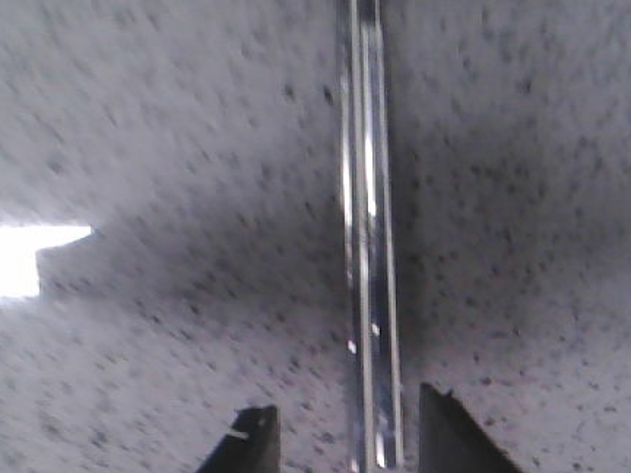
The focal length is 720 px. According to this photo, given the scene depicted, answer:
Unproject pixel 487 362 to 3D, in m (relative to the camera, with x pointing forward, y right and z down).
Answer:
(0.191, 0.046, 0.034)

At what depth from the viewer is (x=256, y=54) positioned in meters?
0.167

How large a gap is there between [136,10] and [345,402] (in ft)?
0.351

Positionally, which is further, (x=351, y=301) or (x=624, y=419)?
(x=624, y=419)

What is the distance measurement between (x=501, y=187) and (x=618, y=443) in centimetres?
8.4

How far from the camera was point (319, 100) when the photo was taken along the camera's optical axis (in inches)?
6.74

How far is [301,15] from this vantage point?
0.549ft

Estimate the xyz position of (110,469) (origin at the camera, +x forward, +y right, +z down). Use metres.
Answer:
(0.180, -0.051, 0.058)

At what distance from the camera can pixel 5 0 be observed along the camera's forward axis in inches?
6.23

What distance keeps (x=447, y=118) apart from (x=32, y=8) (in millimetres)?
96

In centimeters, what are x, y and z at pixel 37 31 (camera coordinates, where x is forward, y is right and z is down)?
(16.0, -6.0, -4.4)

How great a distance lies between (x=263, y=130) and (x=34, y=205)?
0.055 metres

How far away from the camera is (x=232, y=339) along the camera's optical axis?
0.587ft

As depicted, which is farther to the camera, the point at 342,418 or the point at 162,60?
the point at 342,418

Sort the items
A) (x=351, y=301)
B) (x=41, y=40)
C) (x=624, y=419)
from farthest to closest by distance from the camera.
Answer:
(x=624, y=419) > (x=351, y=301) > (x=41, y=40)

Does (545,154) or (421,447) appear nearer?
(421,447)

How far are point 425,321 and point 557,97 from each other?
6.6cm

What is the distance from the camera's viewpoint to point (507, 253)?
0.185 metres

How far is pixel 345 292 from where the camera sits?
181mm

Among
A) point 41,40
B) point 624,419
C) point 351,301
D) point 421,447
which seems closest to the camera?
point 421,447

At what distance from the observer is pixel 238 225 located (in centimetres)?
17.4

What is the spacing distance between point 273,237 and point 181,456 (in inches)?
2.40

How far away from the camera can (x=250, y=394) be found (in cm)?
18.2
